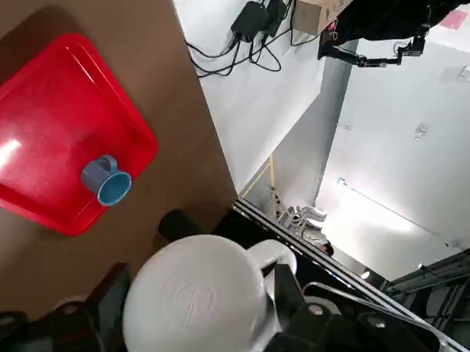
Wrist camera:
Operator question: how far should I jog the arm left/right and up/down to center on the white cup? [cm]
left by 0.0 cm, then down by 0.1 cm
